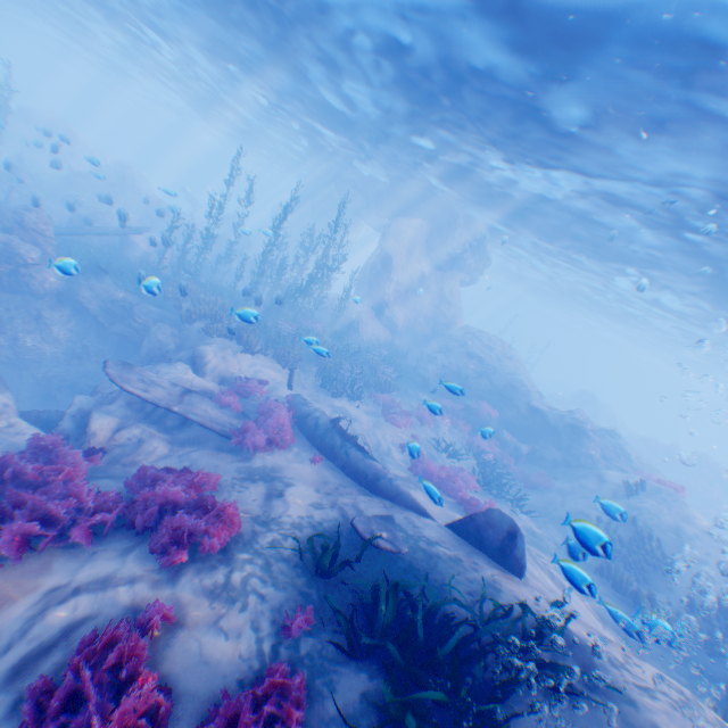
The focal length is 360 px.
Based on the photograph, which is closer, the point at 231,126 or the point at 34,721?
the point at 34,721

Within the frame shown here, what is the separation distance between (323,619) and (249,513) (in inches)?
103

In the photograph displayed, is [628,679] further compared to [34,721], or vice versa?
[628,679]

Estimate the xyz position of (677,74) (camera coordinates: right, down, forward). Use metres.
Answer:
(6.99, -6.46, 8.12)

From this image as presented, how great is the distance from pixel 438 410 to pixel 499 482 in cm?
958

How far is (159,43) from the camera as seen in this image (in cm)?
2394

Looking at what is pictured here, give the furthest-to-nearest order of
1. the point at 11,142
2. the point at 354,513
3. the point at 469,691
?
1. the point at 11,142
2. the point at 354,513
3. the point at 469,691

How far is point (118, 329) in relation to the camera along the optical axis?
15555 mm

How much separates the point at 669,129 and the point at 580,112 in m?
2.36

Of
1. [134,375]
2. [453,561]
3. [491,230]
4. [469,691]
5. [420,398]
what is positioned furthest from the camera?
[491,230]

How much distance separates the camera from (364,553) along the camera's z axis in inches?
249

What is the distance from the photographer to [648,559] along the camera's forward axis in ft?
42.4

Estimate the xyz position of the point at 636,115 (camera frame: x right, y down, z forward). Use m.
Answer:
(7.39, -6.74, 9.88)

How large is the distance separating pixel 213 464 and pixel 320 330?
12497mm

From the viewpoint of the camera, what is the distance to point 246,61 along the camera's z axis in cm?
1972

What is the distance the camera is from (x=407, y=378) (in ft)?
75.7

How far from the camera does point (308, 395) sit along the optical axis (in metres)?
16.0

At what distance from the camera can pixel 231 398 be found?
38.3 ft

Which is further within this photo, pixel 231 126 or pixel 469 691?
pixel 231 126

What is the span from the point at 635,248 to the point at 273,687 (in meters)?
22.9

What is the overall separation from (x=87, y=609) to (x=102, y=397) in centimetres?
880

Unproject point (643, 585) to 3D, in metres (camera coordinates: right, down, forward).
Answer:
(9.35, 7.41, 12.19)

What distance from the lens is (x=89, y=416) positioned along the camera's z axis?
10.0 m
